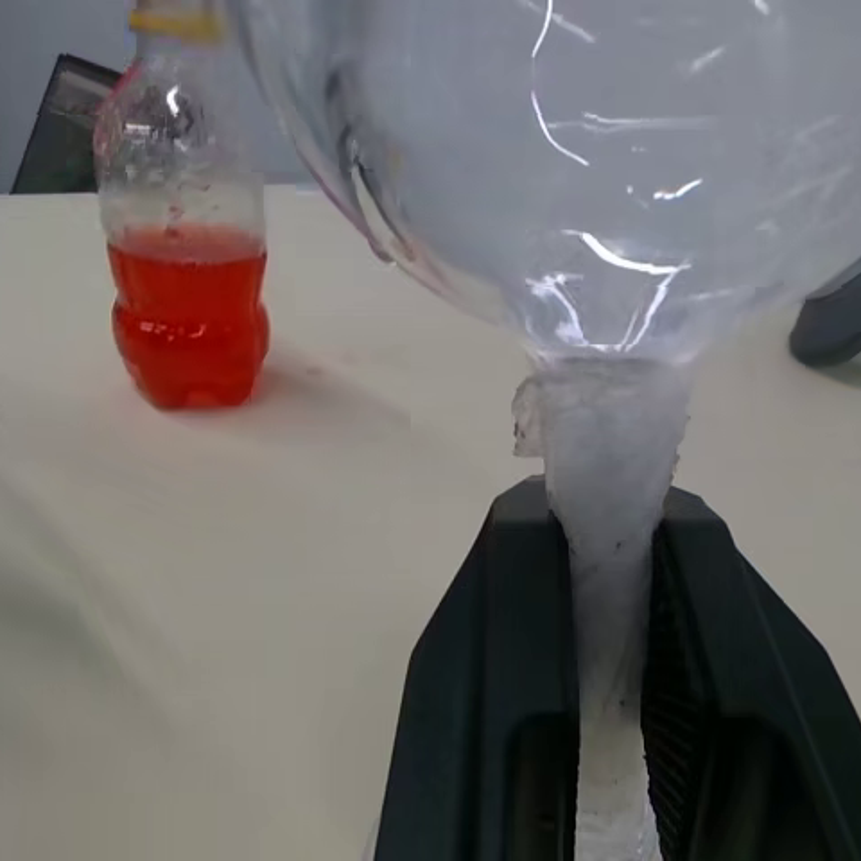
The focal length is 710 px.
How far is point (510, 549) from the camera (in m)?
0.071
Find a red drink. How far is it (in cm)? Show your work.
Pixel: (189, 318)
Edges: (186, 226), (191, 405)
Apparent span = sqrt((191 - 186)**2 + (405 - 226)**2) = 179 px
Actual span ~ 7.8 cm
Distance from the camera = focal length * actual span / apparent span = 710 * 7.8 / 179 = 30.9 cm
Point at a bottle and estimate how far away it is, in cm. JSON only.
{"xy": [180, 189], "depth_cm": 26.9}
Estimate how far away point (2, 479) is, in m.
0.253
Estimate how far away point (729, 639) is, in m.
0.064
